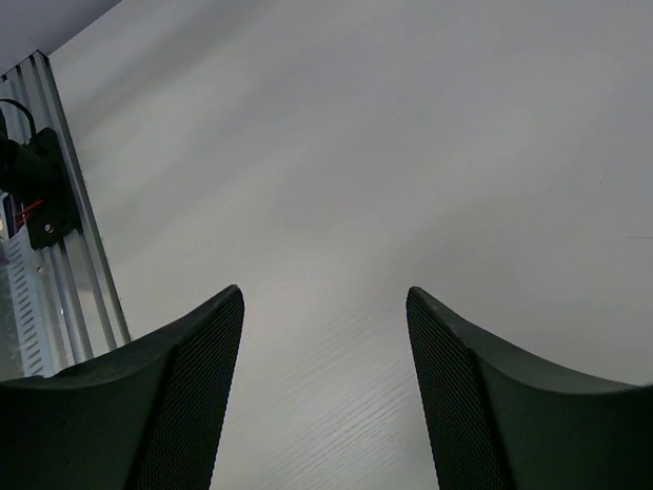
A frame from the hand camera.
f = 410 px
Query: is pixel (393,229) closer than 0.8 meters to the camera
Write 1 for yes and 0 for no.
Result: 1
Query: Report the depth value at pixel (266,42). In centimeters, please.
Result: Roughly 53.5 centimeters from the viewpoint.
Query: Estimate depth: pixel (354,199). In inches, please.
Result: Roughly 16.1 inches from the viewpoint.
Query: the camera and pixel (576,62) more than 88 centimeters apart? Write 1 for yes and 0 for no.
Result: 0
